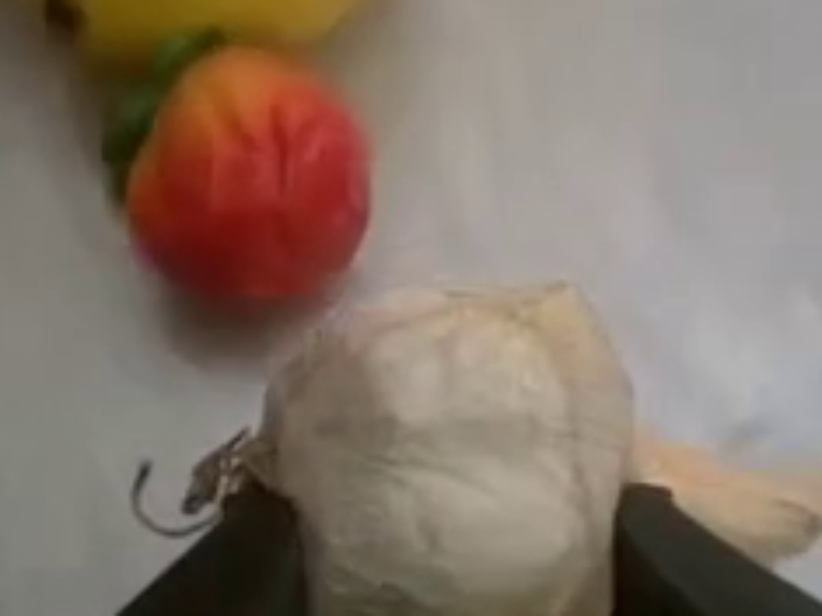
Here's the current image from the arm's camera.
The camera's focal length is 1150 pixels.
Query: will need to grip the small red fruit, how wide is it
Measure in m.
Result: Around 0.032 meters.
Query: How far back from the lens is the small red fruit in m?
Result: Around 0.139 meters.
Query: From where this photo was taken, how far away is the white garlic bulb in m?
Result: Around 0.098 meters.
